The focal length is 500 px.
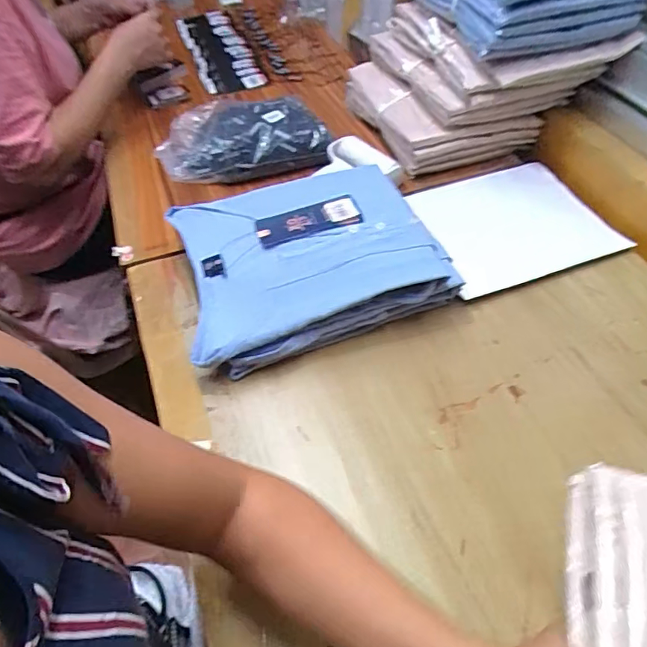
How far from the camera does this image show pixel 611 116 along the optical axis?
0.685 meters

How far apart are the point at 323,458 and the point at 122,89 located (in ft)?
2.547

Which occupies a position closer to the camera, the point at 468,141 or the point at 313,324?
the point at 313,324

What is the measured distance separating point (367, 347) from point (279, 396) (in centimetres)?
11.3

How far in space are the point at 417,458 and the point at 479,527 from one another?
3.07 inches

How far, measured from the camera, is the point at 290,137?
0.738 m

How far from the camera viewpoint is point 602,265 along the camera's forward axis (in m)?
0.618

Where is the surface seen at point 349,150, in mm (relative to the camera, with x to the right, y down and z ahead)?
(38, -258, 738)

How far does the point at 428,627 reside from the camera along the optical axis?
30.3cm

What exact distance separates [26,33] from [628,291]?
86.1cm

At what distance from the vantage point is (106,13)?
896 mm

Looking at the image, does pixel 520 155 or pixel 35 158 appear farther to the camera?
pixel 520 155

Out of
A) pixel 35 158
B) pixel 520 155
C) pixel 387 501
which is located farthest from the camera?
pixel 520 155

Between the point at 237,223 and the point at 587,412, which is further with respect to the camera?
the point at 237,223

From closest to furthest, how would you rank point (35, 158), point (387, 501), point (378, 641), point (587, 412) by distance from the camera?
point (378, 641)
point (387, 501)
point (587, 412)
point (35, 158)

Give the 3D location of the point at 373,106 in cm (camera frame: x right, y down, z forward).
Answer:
(8.1, -35.5, 81.1)

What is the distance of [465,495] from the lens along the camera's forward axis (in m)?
0.450

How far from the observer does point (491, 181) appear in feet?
2.398

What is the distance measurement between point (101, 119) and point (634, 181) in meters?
0.896

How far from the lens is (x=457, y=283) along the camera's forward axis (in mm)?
547

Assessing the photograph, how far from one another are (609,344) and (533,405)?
0.414 feet

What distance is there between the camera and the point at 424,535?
16.85 inches

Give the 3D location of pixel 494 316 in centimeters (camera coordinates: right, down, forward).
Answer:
(19.7, -0.8, 57.1)
